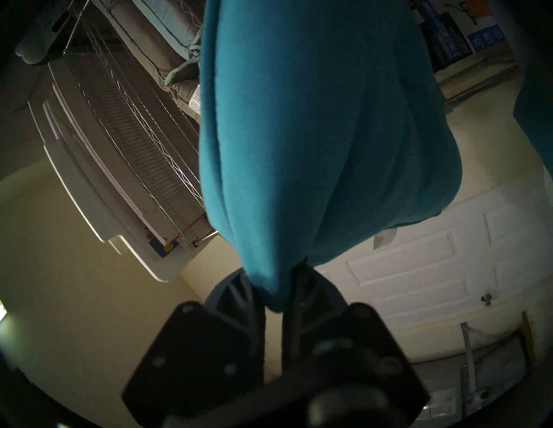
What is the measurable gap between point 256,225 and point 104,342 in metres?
2.063

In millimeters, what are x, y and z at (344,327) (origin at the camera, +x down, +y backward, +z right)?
(40, -70, 24)

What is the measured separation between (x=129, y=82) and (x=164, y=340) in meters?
0.988

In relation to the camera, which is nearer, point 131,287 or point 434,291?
point 434,291

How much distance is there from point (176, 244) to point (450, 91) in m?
1.318

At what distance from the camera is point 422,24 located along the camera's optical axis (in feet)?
1.113

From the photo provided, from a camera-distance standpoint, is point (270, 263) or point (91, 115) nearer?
point (270, 263)

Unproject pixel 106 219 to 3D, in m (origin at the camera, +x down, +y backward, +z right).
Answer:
(0.031, -0.753, -0.666)

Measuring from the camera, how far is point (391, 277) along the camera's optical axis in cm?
123.8

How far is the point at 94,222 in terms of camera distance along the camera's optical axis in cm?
70.9

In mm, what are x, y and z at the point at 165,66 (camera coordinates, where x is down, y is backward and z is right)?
(-449, -572, -339)

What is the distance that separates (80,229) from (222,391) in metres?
2.148

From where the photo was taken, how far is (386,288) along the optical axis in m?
1.289

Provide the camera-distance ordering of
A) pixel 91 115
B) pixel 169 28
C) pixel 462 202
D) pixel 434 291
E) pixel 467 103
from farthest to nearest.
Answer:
1. pixel 434 291
2. pixel 462 202
3. pixel 91 115
4. pixel 467 103
5. pixel 169 28

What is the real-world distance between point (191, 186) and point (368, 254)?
104.2 cm

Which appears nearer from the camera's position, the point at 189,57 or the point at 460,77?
the point at 189,57

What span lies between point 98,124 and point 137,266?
1.418 meters

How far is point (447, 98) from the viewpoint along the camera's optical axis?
0.373 metres

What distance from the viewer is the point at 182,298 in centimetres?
200.3

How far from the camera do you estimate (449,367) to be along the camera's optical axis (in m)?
1.129

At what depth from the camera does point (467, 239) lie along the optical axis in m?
0.957

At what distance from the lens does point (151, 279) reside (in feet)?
6.011

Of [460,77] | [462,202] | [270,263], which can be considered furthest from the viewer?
[462,202]
